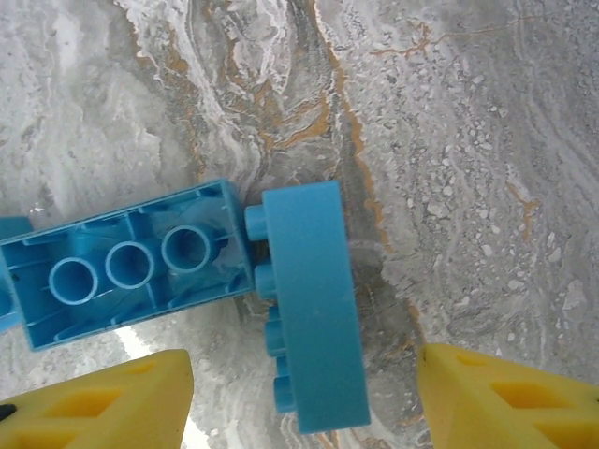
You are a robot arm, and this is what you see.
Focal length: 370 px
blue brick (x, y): x=314, y=313
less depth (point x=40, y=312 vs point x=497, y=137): Point x=40, y=312.
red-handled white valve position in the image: Not in this picture.
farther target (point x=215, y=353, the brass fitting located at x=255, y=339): No brass fitting in view.
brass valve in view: No.
